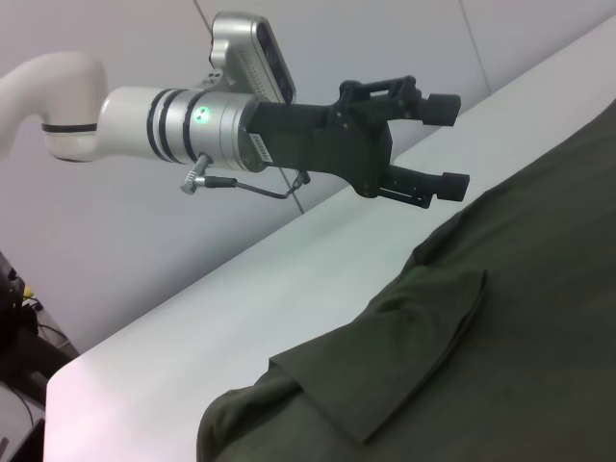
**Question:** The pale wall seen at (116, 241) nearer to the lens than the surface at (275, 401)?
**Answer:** nope

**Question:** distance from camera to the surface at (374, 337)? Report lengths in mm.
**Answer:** about 530 millimeters

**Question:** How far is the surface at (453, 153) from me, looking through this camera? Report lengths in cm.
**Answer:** about 85.0 centimeters

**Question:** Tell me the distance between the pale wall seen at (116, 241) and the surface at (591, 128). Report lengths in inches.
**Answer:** about 26.0 inches

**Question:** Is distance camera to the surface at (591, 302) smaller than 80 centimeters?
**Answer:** yep

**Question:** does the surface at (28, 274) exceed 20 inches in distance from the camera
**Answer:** yep

